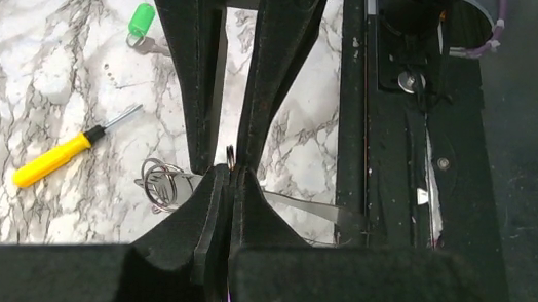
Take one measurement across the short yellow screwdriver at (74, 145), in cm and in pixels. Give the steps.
Real span ≈ 14.8 cm
Edges: (14, 183), (142, 104)
Span in the image = √((142 − 14)² + (183 − 104)²) = 150 px
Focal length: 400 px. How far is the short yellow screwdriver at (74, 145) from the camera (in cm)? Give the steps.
Distance from the camera = focal length × real span / span in the image = 400 × 14.8 / 150 = 39.5 cm
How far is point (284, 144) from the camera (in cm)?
42.4
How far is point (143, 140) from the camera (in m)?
0.43
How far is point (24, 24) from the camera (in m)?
0.50
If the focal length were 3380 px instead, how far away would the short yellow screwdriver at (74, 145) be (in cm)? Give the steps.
Distance from the camera = focal length × real span / span in the image = 3380 × 14.8 / 150 = 333.5 cm
